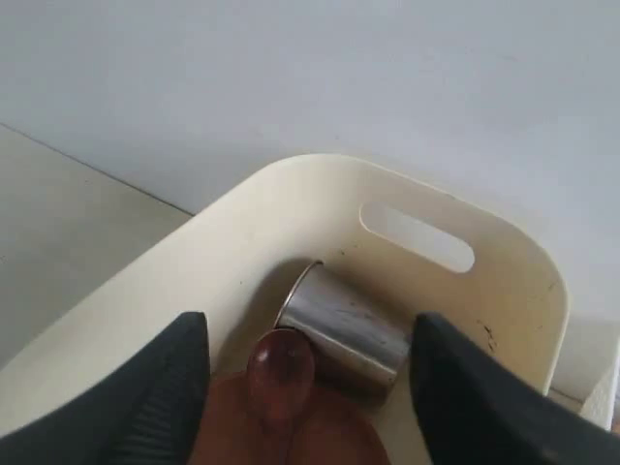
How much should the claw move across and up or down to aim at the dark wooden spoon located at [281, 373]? Shift it 16mm to the left and 117mm down.
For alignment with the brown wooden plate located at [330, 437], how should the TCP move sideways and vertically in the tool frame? Approximately 13mm to the right and 146mm down.
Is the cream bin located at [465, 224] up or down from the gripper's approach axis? Go down.
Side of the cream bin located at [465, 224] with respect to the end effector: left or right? The cream bin located at [465, 224]? right.
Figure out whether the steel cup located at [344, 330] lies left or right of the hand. Right, I think.
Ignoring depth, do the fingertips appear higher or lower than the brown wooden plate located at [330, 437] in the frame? In the frame, the fingertips appear higher than the brown wooden plate located at [330, 437].
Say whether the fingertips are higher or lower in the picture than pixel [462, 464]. In the picture, the fingertips appear higher than pixel [462, 464].
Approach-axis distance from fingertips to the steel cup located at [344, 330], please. About 153mm.
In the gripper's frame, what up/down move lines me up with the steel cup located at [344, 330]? Move 100mm down.
